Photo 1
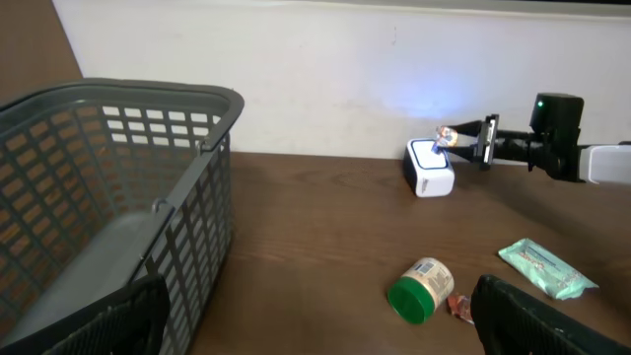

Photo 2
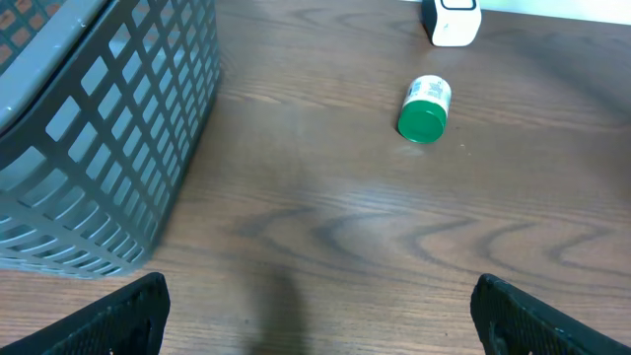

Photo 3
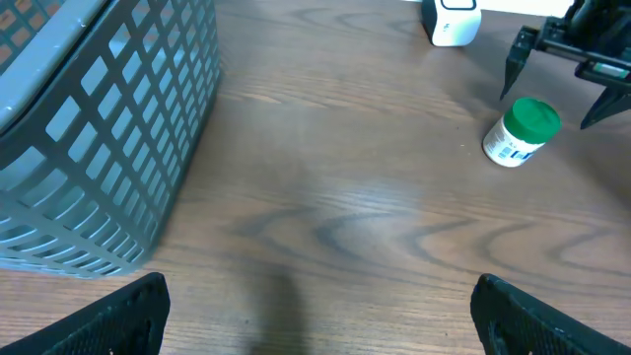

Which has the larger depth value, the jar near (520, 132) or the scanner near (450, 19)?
the scanner
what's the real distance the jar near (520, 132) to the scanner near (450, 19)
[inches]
10.4 in
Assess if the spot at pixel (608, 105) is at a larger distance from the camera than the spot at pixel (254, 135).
no
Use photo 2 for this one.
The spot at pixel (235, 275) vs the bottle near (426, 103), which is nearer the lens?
the spot at pixel (235, 275)
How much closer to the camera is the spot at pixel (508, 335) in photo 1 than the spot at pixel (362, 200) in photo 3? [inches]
14.1 in
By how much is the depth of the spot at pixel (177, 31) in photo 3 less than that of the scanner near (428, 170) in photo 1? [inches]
15.5 in
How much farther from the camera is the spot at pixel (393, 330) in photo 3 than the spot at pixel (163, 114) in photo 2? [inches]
2.1 in
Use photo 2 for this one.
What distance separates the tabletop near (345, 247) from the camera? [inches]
15.8 in
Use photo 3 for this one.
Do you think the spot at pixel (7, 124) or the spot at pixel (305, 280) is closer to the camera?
the spot at pixel (7, 124)
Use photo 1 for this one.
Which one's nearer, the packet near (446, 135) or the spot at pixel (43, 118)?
the spot at pixel (43, 118)
